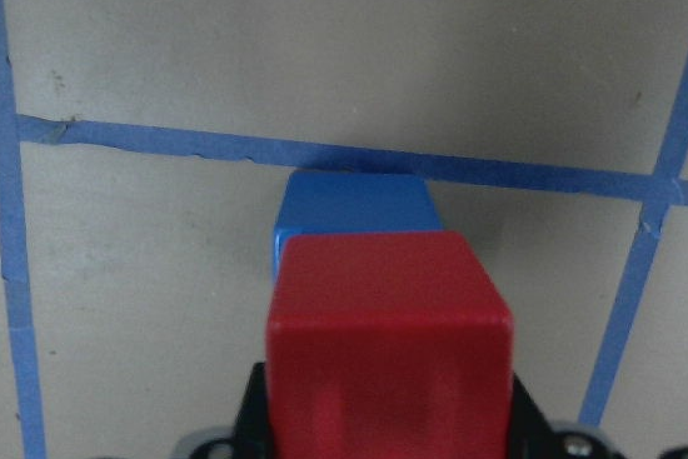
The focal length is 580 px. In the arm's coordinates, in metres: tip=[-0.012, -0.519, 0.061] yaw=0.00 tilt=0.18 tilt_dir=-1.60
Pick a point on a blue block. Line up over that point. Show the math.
Blue block: at (324, 201)
Spot straight below the gripper: (369, 284)
Error right in the picture: about -0.015 m
Error up in the picture: about 0.044 m
Picture right, in the arm's axes = (cos(yaw), sin(yaw)) = (cos(0.00), sin(0.00)) = (1.000, 0.000)
Picture up, in the arm's axes = (-sin(yaw), cos(yaw)) = (0.000, 1.000)
Move = error right * picture right + error up * picture up = -0.015 * (1.000, 0.000) + 0.044 * (0.000, 1.000) = (-0.015, 0.044) m
Goal = tip + move = (-0.012, -0.519) + (-0.015, 0.044) = (-0.027, -0.475) m
Distance to move = sqrt((-0.015)^2 + 0.044^2) = 0.046 m
Lined up before the move (within 0.02 m)? 0.046 >= 0.02, so no
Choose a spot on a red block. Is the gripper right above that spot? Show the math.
Red block: at (390, 323)
Spot straight below the gripper: (369, 284)
Error right in the picture: about 0.001 m
Error up in the picture: about 0.038 m, ignoring height (the point only appears below the landing spot because of the viewpoint)
Picture right, in the arm's axes = (cos(yaw), sin(yaw)) = (cos(0.00), sin(0.00)) = (1.000, 0.000)
Picture up, in the arm's axes = (-sin(yaw), cos(yaw)) = (0.000, 1.000)
Move = error right * picture right + error up * picture up = 0.001 * (1.000, 0.000) + 0.038 * (0.000, 1.000) = (0.001, 0.038) m
Goal = tip + move = (-0.012, -0.519) + (0.001, 0.038) = (-0.011, -0.481) m
Distance to move = sqrt(0.001^2 + 0.038^2) = 0.038 m
Lined up (within 0.02 m)? 0.038 >= 0.02, so no
